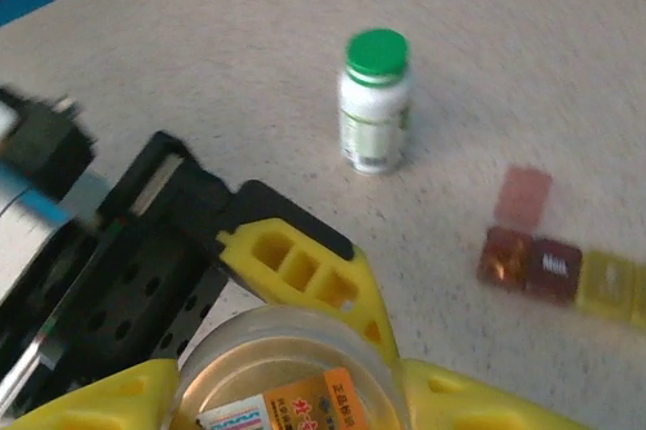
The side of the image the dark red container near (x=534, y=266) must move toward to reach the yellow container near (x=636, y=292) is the right.
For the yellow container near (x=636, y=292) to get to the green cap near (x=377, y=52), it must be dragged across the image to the left.
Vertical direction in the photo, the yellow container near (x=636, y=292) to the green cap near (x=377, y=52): up.
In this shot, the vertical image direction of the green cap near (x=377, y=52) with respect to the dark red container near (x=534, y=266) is up.
